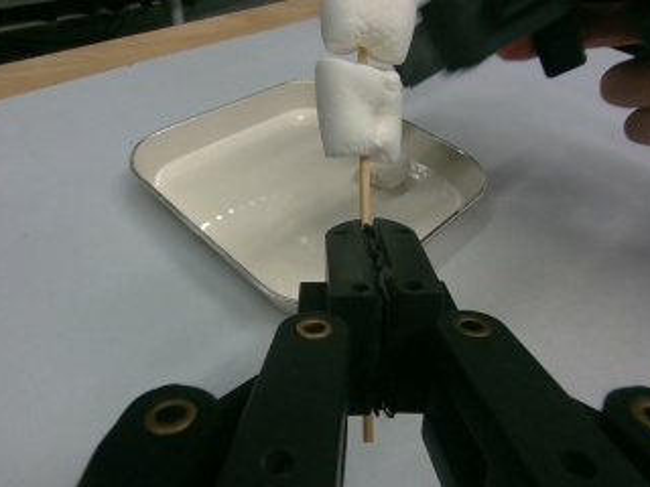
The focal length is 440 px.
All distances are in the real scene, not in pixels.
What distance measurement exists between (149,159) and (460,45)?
0.565ft

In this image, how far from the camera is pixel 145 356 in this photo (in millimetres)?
170

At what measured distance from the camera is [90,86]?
30.5cm

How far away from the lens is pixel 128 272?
198 mm

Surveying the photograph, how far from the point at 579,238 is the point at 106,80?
12.83 inches

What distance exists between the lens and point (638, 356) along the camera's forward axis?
0.192 m

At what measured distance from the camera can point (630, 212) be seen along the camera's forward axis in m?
0.264

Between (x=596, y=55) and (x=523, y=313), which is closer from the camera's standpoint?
(x=523, y=313)

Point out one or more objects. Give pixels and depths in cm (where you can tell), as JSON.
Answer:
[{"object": "thin wooden skewer", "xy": [362, 199]}, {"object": "shallow white tray", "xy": [200, 153], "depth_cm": 25.8}]

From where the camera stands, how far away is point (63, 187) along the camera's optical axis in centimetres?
23.2

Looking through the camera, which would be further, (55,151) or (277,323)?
(55,151)

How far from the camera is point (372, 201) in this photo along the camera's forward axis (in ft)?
0.801

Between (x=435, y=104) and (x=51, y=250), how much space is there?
0.269 meters

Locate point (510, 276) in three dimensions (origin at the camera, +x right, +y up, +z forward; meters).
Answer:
(0.092, -0.017, 0.217)

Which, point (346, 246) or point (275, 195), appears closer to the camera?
point (346, 246)

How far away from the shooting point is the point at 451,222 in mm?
226

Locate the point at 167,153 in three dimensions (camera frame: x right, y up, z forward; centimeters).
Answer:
(-8.9, 5.1, 24.6)

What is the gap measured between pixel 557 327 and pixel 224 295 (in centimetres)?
15.0
